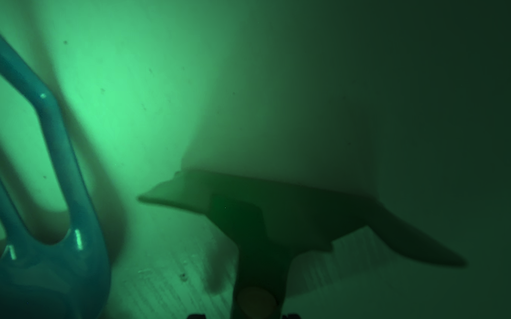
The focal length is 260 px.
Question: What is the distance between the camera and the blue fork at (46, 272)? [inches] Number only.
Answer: 3.8

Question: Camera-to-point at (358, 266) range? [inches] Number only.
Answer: 3.8

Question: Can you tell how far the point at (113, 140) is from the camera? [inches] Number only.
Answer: 3.4

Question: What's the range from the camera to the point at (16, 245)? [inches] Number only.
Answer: 3.6

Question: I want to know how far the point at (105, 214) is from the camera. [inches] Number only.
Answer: 3.7

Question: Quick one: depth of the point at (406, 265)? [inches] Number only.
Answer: 3.8

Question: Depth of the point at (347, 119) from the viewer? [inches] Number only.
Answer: 3.3

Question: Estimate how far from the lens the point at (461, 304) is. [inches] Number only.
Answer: 3.9

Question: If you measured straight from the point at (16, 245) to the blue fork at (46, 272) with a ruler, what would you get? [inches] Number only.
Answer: 0.6

